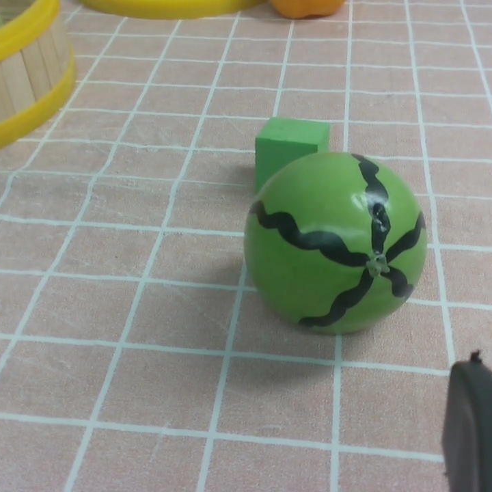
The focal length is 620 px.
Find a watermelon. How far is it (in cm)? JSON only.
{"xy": [335, 244], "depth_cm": 23.8}
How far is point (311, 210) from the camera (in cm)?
24.3
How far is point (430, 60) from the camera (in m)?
0.481
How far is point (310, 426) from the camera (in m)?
0.248
